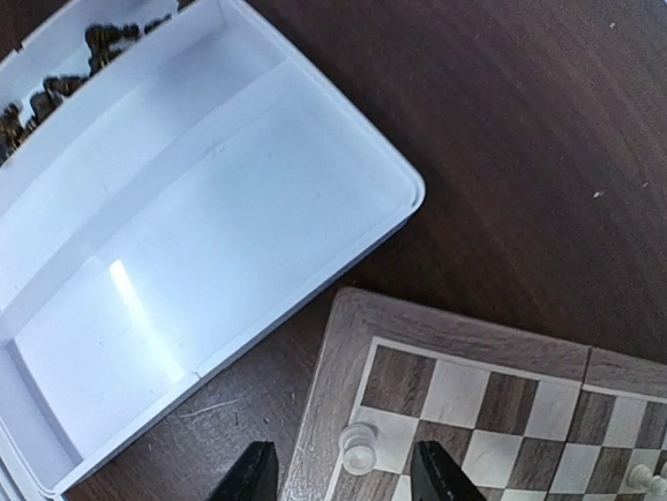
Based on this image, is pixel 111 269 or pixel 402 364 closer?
pixel 402 364

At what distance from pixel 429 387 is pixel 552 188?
14.6cm

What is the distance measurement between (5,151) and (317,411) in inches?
10.95

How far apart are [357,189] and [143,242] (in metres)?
0.125

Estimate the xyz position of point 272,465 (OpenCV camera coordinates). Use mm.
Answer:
(-16, 55, 90)

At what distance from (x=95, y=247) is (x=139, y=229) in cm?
3.1

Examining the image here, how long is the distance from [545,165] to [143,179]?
24.1cm

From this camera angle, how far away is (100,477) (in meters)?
0.188

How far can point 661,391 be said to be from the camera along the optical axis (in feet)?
0.568

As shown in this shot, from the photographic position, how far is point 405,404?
0.575 ft

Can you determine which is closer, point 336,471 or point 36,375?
point 336,471

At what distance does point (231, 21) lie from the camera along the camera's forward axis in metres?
0.220

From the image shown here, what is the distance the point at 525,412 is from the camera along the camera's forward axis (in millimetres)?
173

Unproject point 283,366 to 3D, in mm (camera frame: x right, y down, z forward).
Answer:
(-27, 62, 202)

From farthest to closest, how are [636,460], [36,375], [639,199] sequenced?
1. [639,199]
2. [36,375]
3. [636,460]

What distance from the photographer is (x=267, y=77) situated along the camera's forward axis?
0.194 meters

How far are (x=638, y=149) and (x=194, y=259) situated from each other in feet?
1.039

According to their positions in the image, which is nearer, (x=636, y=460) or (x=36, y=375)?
(x=636, y=460)

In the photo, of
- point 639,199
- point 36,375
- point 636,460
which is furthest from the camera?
point 639,199

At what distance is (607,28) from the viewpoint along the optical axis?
0.803ft

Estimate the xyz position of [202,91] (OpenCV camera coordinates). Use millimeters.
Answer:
(-82, -100, 223)

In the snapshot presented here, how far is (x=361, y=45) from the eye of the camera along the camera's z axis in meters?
0.234

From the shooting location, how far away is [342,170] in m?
0.214
